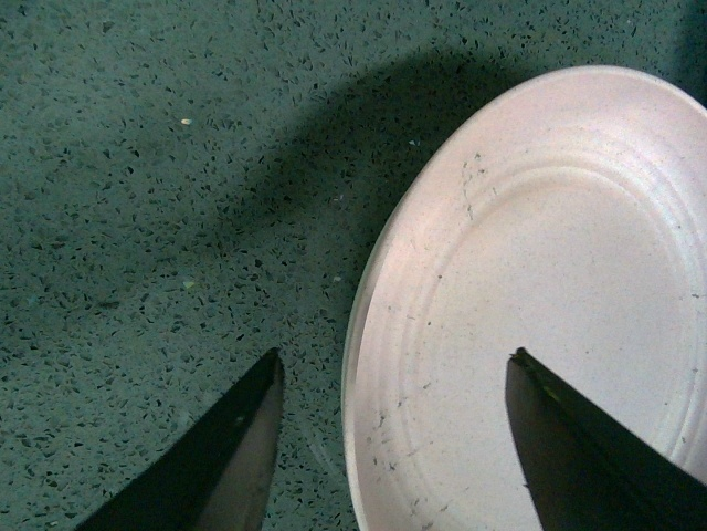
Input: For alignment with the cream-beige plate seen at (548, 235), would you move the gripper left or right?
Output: The cream-beige plate seen at (548, 235)? right.
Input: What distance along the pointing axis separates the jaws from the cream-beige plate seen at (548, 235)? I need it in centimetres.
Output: Something like 9.3 cm.
